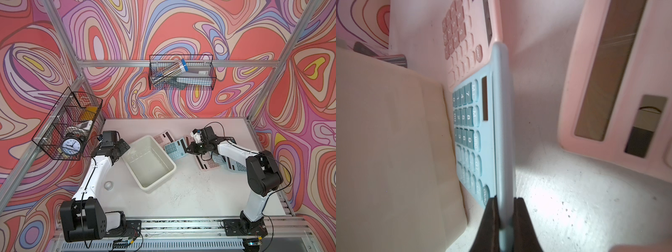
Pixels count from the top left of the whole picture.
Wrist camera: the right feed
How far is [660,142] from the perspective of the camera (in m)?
0.074

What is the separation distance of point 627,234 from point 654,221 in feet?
0.066

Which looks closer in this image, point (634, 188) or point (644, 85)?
point (644, 85)

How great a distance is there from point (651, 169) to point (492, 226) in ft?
0.303

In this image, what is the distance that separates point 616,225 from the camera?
108mm

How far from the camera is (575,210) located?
0.126 m

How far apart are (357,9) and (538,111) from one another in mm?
659

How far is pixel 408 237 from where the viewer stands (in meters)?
0.167

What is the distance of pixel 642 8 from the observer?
2.88 inches

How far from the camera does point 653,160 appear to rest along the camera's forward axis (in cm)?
7.6

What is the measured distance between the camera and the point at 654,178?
0.093 meters

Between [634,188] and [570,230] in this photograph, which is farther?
[570,230]

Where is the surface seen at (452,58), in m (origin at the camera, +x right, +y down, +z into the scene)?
(-0.076, -0.093, 0.212)

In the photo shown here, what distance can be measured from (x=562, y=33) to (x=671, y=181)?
0.401ft

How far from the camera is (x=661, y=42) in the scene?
0.070 metres

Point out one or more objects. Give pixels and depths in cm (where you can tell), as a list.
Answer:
- pink calculator (641, 66): 7.5 cm
- blue calculator (504, 131)

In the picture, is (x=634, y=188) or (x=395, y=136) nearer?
(x=634, y=188)

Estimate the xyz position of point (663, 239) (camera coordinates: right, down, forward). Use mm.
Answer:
(107, 71, 91)
